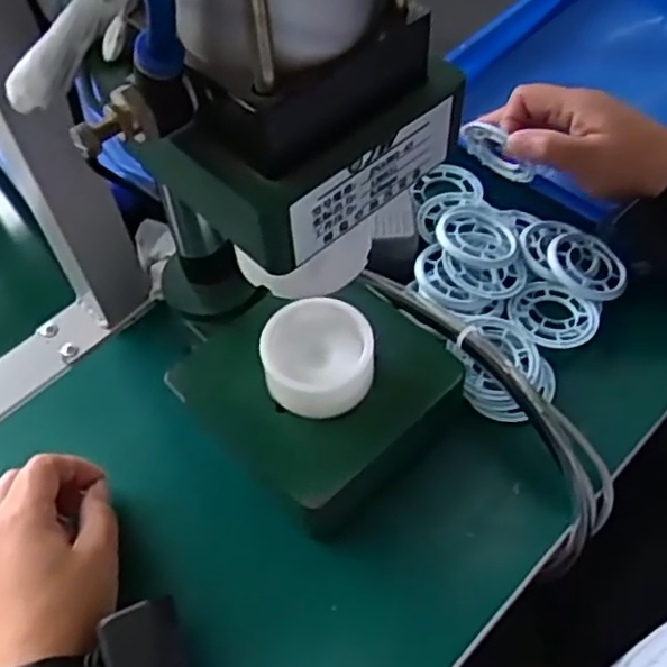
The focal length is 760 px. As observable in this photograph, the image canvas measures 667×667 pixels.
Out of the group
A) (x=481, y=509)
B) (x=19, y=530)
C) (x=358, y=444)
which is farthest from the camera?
(x=481, y=509)

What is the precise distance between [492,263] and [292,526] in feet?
0.711

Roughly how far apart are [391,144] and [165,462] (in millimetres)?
277

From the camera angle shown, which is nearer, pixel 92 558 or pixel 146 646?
pixel 146 646

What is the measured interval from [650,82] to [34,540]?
2.456 feet

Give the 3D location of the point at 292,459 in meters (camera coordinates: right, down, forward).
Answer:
(-0.022, 0.068, 0.412)

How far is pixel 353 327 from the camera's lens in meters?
0.424

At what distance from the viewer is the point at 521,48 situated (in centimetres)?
70.3

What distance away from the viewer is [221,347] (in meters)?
0.464

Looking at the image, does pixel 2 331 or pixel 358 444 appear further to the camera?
pixel 2 331

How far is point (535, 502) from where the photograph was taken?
45.6 centimetres

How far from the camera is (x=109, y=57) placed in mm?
280

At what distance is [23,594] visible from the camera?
349mm

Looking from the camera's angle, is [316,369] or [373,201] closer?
[373,201]

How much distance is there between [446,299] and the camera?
0.493 metres

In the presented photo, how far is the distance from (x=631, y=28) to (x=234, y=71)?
2.178ft

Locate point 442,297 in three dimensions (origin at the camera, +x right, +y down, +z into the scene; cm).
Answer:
(7.1, -2.4, 49.4)

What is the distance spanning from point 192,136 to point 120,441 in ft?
0.896

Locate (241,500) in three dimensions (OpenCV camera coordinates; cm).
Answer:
(-5.2, 9.5, 43.3)

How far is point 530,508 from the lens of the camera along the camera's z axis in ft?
1.488

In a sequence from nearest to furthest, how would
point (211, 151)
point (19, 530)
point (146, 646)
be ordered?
point (211, 151), point (146, 646), point (19, 530)

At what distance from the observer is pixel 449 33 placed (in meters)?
0.903

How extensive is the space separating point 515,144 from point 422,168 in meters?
0.229
